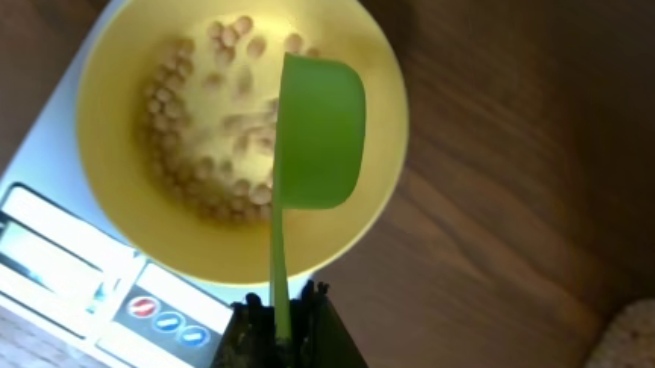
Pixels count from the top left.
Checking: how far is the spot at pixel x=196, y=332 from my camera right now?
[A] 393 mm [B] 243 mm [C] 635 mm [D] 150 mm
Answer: B
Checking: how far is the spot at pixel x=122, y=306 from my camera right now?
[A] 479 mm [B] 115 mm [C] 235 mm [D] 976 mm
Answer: C
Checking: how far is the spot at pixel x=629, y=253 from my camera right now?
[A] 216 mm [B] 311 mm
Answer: B
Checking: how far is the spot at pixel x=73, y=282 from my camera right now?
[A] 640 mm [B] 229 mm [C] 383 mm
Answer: B
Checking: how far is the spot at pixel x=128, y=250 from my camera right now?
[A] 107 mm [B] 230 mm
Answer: B
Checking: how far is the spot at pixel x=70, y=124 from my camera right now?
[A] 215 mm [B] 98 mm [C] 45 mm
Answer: A
